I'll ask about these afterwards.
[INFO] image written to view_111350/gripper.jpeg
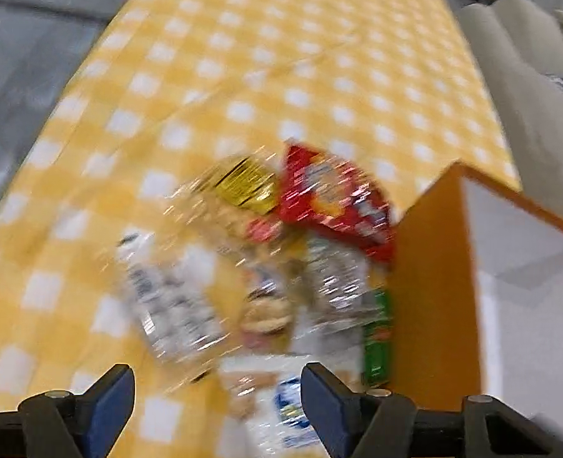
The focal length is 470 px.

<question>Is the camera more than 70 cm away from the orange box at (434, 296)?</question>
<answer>no</answer>
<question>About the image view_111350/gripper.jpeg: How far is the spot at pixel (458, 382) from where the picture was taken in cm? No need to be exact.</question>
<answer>27</answer>
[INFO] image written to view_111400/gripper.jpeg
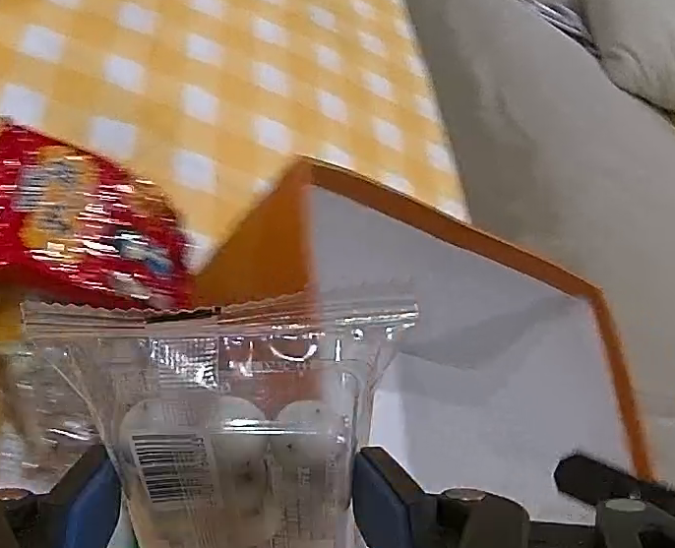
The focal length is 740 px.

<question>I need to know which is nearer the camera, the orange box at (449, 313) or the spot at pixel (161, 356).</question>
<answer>spot at pixel (161, 356)</answer>
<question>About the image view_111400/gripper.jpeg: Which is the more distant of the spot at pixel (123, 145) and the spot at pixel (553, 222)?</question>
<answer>spot at pixel (553, 222)</answer>
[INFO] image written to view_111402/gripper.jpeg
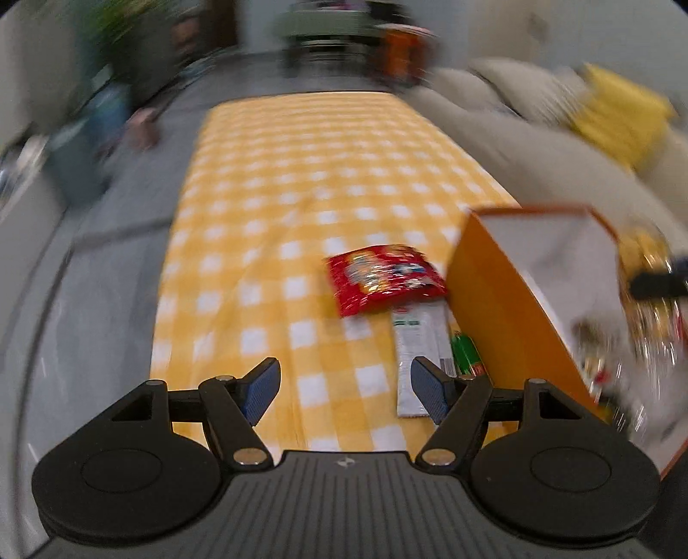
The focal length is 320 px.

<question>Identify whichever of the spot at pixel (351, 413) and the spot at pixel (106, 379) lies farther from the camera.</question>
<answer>spot at pixel (106, 379)</answer>
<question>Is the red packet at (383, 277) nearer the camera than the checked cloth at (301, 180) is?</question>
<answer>yes</answer>
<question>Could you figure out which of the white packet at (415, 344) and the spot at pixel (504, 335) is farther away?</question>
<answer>white packet at (415, 344)</answer>
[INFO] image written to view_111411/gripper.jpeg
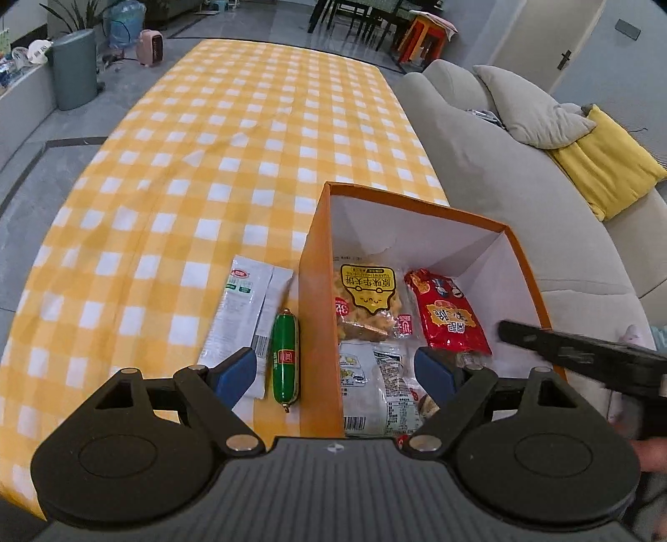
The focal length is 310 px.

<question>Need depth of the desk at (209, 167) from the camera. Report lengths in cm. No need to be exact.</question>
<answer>38</answer>
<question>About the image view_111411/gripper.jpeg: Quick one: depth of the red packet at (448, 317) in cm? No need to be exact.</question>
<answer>30</answer>
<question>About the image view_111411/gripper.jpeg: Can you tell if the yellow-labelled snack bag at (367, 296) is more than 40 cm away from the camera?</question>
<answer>no</answer>
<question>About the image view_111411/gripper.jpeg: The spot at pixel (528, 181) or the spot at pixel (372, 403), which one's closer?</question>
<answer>spot at pixel (372, 403)</answer>
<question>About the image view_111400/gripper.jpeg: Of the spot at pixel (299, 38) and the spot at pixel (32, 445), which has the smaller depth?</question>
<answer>spot at pixel (32, 445)</answer>
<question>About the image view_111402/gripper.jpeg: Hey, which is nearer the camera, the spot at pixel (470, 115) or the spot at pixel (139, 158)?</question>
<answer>spot at pixel (470, 115)</answer>
